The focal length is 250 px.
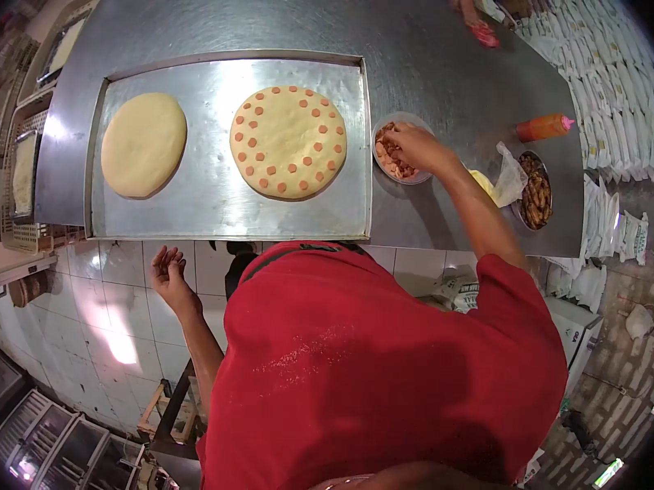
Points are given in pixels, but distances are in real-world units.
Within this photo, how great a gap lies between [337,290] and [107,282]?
1.753 m

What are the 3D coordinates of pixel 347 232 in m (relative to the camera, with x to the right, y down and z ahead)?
(0.044, -0.026, 0.550)

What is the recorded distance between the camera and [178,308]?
39.3cm

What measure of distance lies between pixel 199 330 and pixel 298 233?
283 millimetres

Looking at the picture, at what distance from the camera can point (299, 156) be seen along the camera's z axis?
0.475 metres

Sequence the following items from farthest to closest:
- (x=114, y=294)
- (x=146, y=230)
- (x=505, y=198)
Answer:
(x=114, y=294)
(x=505, y=198)
(x=146, y=230)

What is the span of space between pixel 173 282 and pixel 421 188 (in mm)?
571

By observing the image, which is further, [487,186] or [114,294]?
[114,294]

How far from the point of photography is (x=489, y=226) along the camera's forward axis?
357mm

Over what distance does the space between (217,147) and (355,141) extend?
30.5cm

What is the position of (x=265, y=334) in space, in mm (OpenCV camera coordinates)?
(-69, 102, 266)

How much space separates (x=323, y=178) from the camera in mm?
497

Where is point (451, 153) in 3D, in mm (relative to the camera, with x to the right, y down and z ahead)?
(230, -166, 400)

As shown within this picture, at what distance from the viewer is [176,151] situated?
0.437 meters

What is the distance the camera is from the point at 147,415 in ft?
3.356

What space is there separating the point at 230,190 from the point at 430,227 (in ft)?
1.557

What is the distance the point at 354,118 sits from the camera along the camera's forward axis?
0.521m

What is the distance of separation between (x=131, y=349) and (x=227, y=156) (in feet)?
5.829

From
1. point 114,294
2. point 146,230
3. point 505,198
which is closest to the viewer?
point 146,230

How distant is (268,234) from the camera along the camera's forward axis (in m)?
0.524

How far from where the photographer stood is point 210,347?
0.412m

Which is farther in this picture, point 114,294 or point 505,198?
point 114,294

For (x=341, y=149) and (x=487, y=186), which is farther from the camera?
(x=487, y=186)
